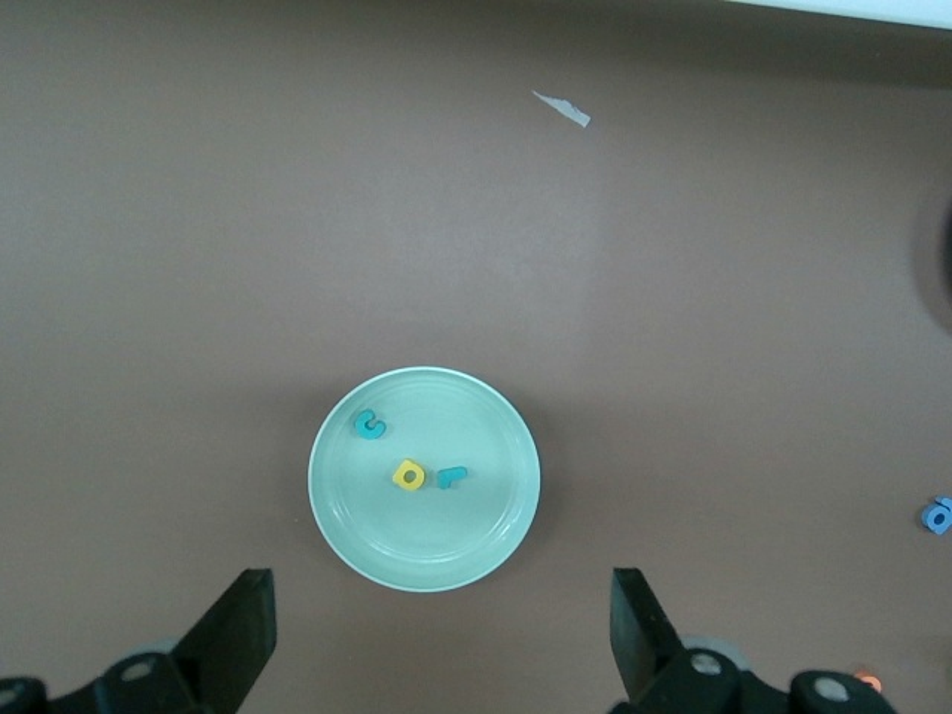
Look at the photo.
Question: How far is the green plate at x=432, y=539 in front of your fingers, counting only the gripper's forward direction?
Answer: Close to 0.345 metres.

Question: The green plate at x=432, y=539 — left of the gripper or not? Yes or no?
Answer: Yes.

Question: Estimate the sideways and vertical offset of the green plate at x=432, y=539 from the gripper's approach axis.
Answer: Shift 0.034 metres to the left and 0.127 metres down.

